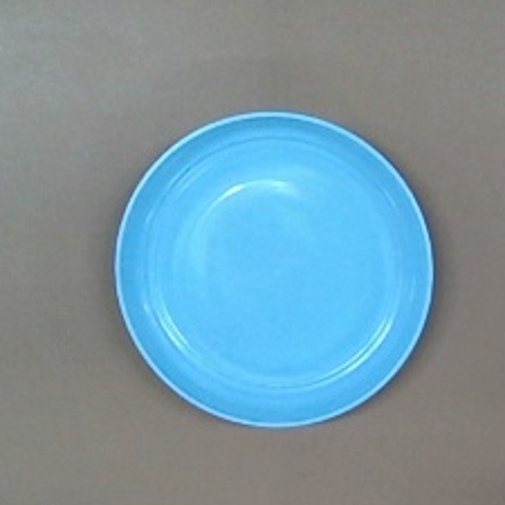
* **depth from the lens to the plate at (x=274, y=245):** 56.2 cm
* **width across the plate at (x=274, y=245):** 20.1 cm
